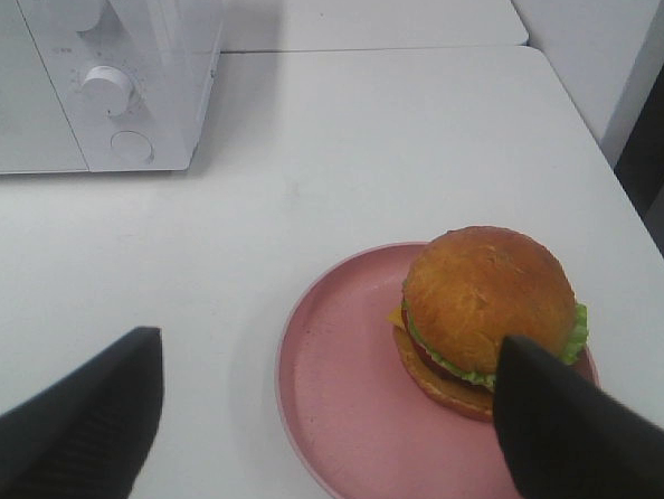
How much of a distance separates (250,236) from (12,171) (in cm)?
23.2

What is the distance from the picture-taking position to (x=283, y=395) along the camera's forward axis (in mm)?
366

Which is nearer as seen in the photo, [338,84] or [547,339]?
[547,339]

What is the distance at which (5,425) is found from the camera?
3.07 inches

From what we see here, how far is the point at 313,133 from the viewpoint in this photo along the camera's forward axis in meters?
0.579

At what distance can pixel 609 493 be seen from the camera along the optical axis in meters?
0.084

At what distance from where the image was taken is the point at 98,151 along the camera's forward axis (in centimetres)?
50.1

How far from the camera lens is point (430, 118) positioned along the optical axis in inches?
23.42

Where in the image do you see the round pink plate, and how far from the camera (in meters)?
(347, 414), 0.372 meters

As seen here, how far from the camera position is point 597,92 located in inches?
22.37

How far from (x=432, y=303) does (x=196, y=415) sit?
175 mm

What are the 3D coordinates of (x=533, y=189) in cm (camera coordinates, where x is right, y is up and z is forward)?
(18.7, 5.6, 51.8)

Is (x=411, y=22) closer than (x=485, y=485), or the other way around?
(x=485, y=485)

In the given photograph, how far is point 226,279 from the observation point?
17.87 inches

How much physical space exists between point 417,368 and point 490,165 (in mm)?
254

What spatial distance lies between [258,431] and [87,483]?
0.983ft

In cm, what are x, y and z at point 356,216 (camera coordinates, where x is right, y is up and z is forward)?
(2.2, 3.0, 49.8)
